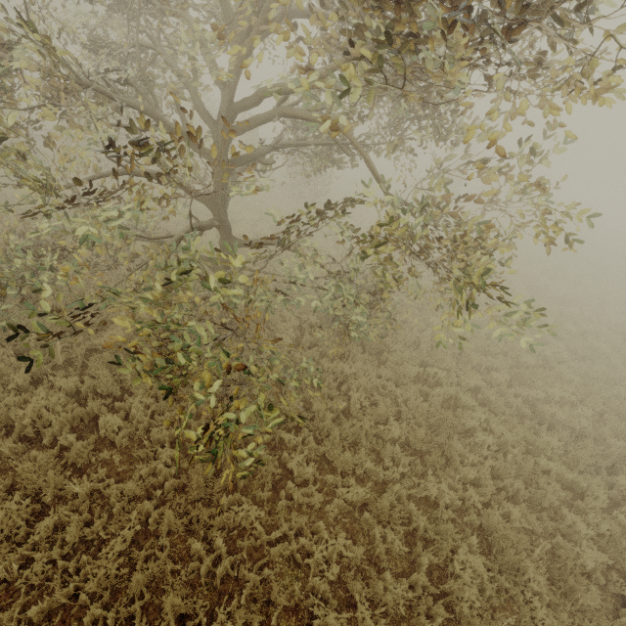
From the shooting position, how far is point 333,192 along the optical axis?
22.1 m

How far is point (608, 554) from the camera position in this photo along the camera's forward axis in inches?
241

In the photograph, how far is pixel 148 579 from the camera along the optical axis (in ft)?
15.1

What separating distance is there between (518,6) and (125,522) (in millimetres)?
7223

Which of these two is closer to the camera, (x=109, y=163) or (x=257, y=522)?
(x=257, y=522)

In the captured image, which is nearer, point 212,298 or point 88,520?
point 212,298

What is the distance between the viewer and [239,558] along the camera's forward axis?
16.4 feet

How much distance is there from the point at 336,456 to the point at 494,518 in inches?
124

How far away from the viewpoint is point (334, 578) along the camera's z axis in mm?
4684

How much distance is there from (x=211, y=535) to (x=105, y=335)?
197 inches

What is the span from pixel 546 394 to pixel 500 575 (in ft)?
19.3

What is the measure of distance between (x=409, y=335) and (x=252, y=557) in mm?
7403

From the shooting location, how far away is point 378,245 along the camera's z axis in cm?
378

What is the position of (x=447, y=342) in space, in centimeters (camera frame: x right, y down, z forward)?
(465, 103, 1082)

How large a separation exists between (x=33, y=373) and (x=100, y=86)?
570 cm

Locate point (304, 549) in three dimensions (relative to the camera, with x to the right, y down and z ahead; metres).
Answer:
(-0.14, 3.91, 5.19)

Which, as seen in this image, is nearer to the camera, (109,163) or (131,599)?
(131,599)

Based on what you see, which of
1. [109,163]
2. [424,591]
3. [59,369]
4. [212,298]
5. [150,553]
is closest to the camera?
[212,298]

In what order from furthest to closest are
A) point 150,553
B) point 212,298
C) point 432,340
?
point 432,340 > point 150,553 > point 212,298

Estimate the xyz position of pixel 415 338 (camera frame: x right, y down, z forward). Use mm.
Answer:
(3408, 864, 10438)

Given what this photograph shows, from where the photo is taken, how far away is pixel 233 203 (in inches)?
645

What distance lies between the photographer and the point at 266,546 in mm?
5199

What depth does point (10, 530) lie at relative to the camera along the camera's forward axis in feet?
15.3
